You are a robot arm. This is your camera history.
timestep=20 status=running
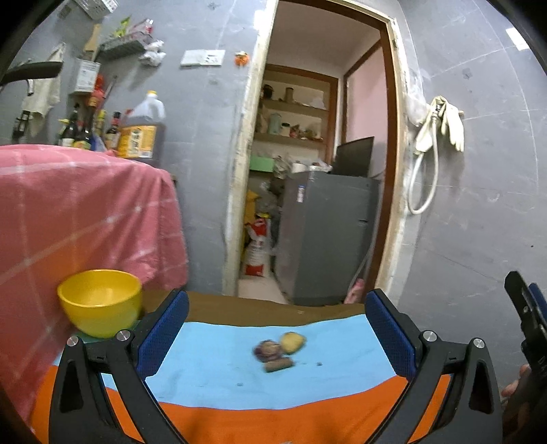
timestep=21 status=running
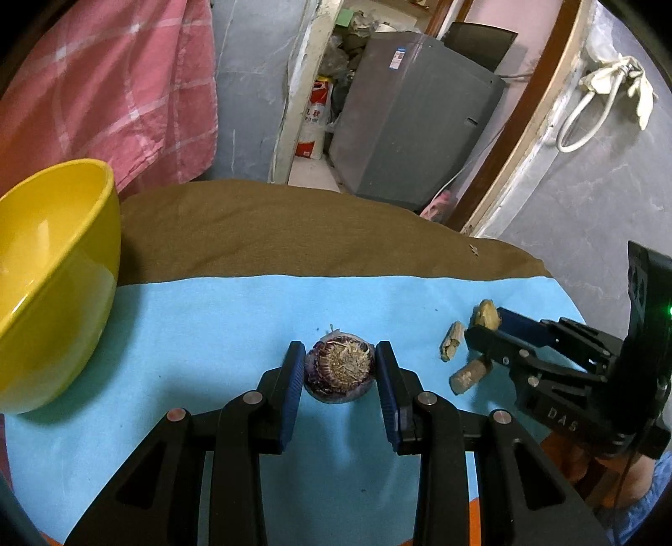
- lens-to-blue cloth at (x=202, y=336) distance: 10.9 cm
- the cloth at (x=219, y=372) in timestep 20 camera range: 20.3 cm
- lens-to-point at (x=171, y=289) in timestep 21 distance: 11.9 cm
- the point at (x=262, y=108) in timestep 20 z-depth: 185.7 cm
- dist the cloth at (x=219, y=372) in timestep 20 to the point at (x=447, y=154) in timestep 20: 105.4 cm
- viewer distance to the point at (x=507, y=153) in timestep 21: 65.9 cm
